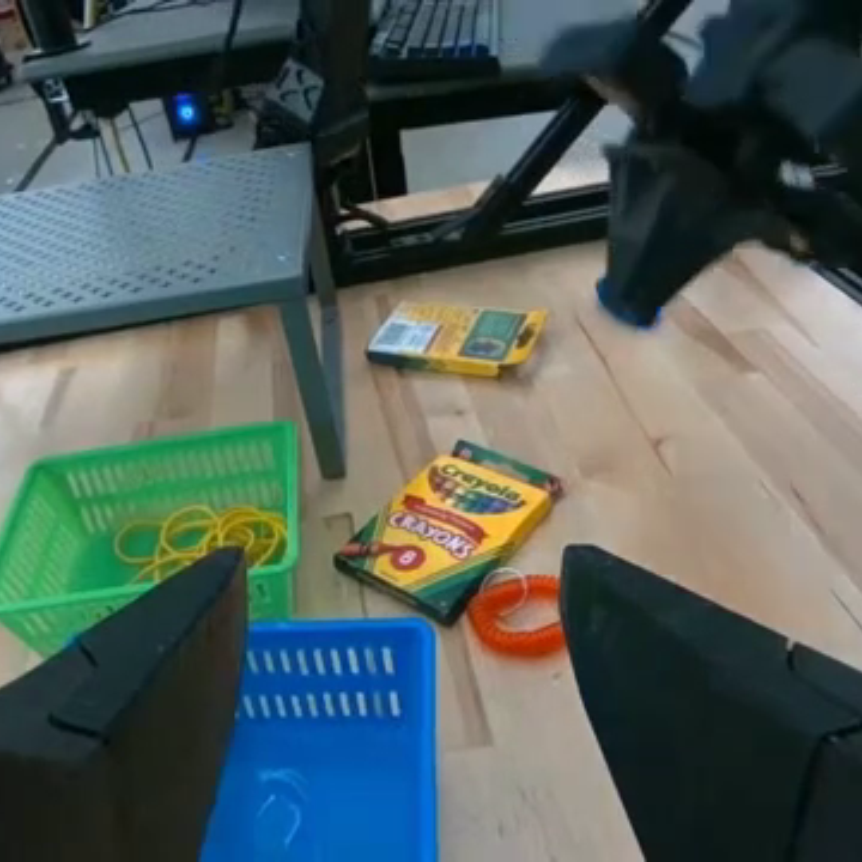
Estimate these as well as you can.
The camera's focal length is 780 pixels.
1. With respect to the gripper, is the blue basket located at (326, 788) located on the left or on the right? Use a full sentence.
With respect to the fingers, the blue basket located at (326, 788) is located on the left.
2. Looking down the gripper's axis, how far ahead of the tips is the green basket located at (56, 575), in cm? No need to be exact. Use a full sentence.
Measured along the approach axis, the fingertips are short of the green basket located at (56, 575) by 27 cm.
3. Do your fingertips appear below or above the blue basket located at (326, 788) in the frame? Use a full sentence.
The fingertips appear above the blue basket located at (326, 788) in the frame.
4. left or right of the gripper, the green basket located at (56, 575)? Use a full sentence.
The lateral correction needed for the green basket located at (56, 575) is to the left.
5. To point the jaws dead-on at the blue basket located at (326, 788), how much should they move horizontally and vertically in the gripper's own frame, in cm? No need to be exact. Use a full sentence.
In the end effector's frame, pointing the fingers straight at the blue basket located at (326, 788) calls for a shift of 1 cm to the left and 18 cm down.
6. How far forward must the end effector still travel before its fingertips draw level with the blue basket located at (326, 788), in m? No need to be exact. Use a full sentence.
Ignoring sideways offset, the blue basket located at (326, 788) is ahead of the fingertips along the gripper's pointing direction by 0.15 m.
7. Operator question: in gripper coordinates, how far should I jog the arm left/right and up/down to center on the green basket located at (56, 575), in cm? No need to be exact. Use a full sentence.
Aligning the claw with the green basket located at (56, 575) in the gripper's frame takes 16 cm to the left and 16 cm down.
